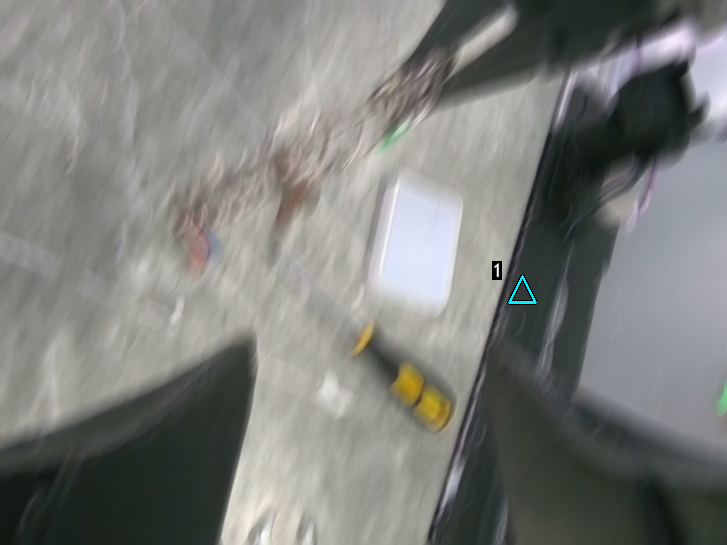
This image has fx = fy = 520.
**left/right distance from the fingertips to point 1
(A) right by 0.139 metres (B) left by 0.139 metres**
A

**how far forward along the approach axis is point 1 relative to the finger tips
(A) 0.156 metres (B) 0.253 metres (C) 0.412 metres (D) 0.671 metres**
B

